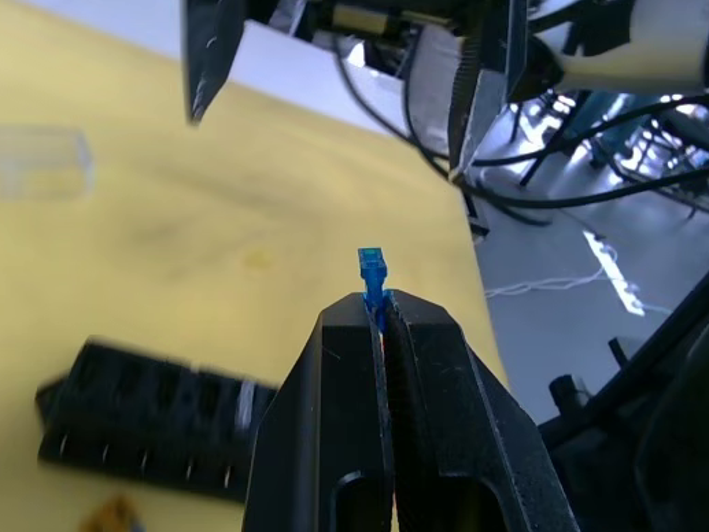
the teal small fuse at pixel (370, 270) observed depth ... 10.2 centimetres
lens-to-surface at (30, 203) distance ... 28.0 centimetres
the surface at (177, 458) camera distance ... 19.6 centimetres
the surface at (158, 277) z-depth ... 28.0 centimetres
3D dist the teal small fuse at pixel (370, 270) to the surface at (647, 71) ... 29.9 centimetres
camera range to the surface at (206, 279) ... 29.3 centimetres
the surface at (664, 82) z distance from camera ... 32.5 centimetres
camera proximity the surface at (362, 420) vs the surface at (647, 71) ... the surface at (362, 420)
